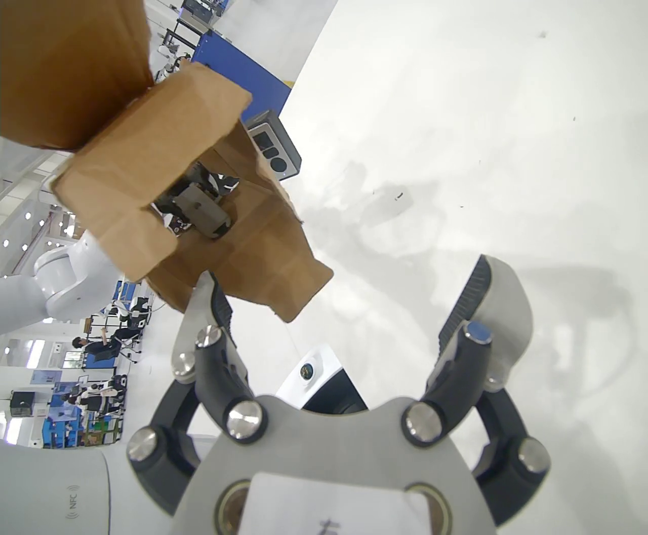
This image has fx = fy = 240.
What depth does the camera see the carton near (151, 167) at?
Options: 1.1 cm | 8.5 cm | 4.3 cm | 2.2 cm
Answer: 8.5 cm
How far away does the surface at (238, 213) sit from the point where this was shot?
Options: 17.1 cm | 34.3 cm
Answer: 17.1 cm
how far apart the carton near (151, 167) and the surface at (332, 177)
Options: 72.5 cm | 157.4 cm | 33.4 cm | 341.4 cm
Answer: 33.4 cm
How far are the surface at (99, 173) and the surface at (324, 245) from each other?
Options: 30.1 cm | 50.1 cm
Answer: 30.1 cm
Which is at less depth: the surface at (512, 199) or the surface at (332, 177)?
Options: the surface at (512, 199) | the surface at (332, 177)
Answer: the surface at (512, 199)
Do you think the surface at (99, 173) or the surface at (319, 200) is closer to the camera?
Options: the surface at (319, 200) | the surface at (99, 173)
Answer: the surface at (99, 173)
